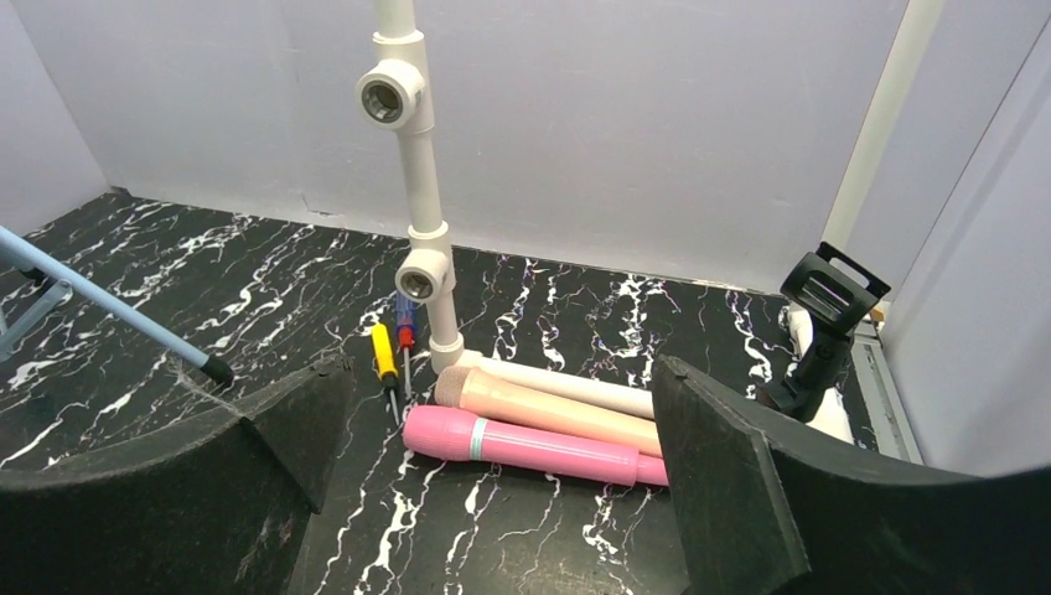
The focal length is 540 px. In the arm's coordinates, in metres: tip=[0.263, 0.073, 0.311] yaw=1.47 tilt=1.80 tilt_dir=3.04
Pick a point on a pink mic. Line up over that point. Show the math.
Pink mic: pixel (446, 433)
Spot straight below the gripper: below the image
Error right in the image ≈ -0.058 m
Error up in the image ≈ 0.189 m
Image right, in the arm's axes = (cos(yaw), sin(yaw)) = (cos(1.47), sin(1.47)) = (0.101, 0.995)
Image up, in the arm's axes = (-sin(yaw), cos(yaw)) = (-0.995, 0.101)
Move = error right × image right + error up × image up = -0.058 × (0.101, 0.995) + 0.189 × (-0.995, 0.101) = (-0.194, -0.039) m
Target = tip + move = (0.263, 0.073) + (-0.194, -0.039) = (0.069, 0.034) m
Length of the move = √((-0.194)² + (-0.039)²) = 0.198 m
Lined up already (within 0.02 m)? 0.198 ≥ 0.02, so no
